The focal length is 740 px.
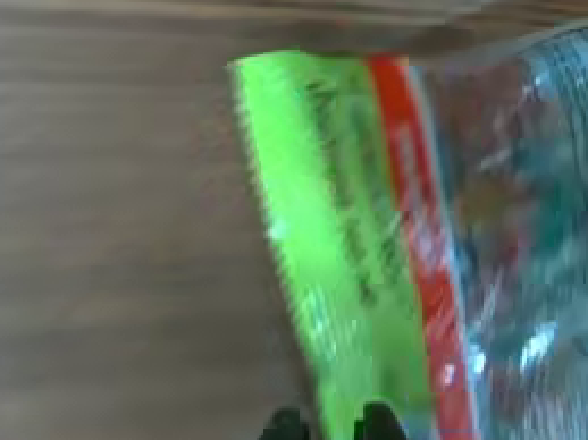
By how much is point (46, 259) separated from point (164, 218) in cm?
2.5

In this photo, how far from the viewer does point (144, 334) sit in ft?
0.546

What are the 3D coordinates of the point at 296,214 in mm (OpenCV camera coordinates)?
(1, -1, 158)

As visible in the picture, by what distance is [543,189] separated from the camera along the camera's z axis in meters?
0.155

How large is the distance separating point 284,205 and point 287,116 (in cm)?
1.9

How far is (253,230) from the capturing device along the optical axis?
16.7cm

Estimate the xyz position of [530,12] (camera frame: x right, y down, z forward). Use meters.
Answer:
(0.057, -0.050, 0.174)

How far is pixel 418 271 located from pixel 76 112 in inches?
3.04

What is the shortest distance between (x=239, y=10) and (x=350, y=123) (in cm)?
3.4

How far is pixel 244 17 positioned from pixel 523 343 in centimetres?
9.5

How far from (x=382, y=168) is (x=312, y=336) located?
4.5cm

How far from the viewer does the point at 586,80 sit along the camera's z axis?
0.494ft

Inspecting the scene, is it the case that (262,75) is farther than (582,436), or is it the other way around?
(582,436)

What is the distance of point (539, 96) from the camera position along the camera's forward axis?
0.150 meters

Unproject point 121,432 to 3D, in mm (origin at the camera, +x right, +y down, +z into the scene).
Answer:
(-39, 48, 171)

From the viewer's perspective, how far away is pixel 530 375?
0.167 m

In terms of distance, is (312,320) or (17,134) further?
(312,320)

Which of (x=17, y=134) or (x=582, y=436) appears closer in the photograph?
(x=17, y=134)

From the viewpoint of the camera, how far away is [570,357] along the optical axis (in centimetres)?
17.0

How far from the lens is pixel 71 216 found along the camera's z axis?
155 millimetres

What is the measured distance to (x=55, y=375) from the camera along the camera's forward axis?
0.163 meters
